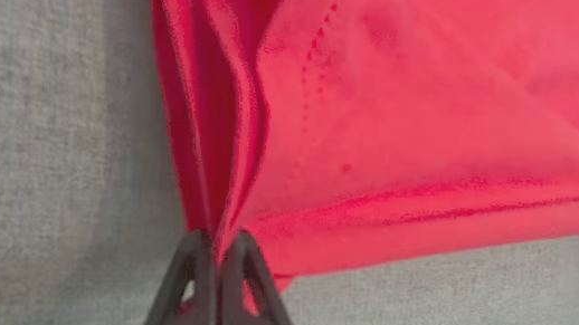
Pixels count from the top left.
<question>the depth at the spot at pixel [153, 227] (cm)? Say it as you would aloud.</question>
<answer>twelve centimetres</answer>
<question>the depth at the spot at pixel [547, 142] (cm)? Say it as you would aloud.</question>
<answer>twenty-three centimetres</answer>
<question>the depth at the spot at pixel [478, 223] (cm)? Say it as you would aloud.</question>
<answer>twenty-one centimetres</answer>
<question>the depth at the spot at pixel [404, 130] (cm)? Say it as you would aloud.</question>
<answer>seventeen centimetres</answer>
<question>the depth at the spot at pixel [539, 145] (cm)? Say it as you would aloud.</question>
<answer>twenty-three centimetres</answer>
<question>the depth at the spot at pixel [174, 38] (cm)? Say it as you would aloud.</question>
<answer>twelve centimetres</answer>
<question>i need the depth for the spot at pixel [356, 274]
[cm] Say it as you would aloud.</question>
<answer>seventeen centimetres</answer>
<question>What distance is there between the spot at pixel [404, 130] and the spot at pixel [547, 142] (cm)? Say it as you would aloud.</question>
<answer>nine centimetres</answer>
